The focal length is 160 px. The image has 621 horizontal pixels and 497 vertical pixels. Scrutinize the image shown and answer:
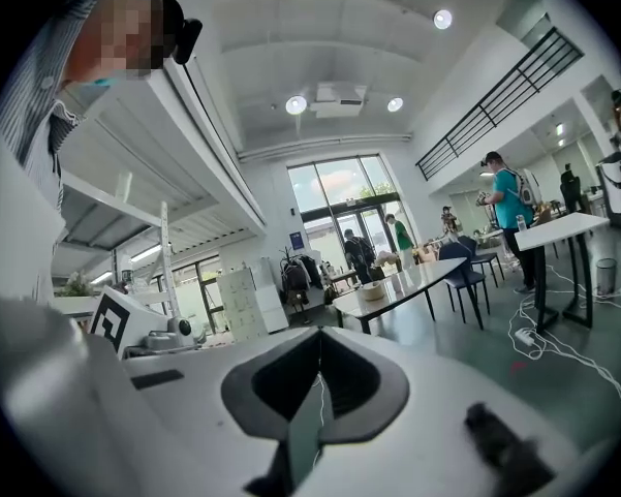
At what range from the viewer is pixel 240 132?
3.795 metres

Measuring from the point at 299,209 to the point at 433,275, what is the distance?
406.7cm

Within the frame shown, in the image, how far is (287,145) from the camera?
421.4 cm

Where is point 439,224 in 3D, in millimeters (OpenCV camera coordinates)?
(4735, -897, 4656)

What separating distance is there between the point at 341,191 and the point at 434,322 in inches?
175.41

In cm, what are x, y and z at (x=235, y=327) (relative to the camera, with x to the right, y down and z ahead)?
(-184.6, 189.0, 336.6)

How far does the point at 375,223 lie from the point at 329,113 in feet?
12.337

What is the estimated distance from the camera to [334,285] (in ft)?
11.656

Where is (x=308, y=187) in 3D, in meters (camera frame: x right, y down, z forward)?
(-0.078, -1.953, 4.804)

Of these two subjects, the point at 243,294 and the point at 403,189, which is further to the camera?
the point at 403,189

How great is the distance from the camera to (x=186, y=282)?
13.378 ft

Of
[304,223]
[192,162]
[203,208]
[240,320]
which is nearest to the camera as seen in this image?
[192,162]

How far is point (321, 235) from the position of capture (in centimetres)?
456.1

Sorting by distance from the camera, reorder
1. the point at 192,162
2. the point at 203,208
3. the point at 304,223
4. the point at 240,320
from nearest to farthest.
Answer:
the point at 192,162
the point at 203,208
the point at 240,320
the point at 304,223

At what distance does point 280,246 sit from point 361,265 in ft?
7.525

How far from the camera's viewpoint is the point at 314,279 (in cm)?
383.6

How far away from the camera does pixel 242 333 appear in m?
3.352

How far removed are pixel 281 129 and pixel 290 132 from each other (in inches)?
14.24

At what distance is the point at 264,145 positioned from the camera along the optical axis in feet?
14.758

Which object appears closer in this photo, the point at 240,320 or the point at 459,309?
the point at 459,309

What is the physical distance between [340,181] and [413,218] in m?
2.819

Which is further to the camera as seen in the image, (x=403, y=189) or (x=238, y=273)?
(x=403, y=189)

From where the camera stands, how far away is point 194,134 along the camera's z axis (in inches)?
43.93
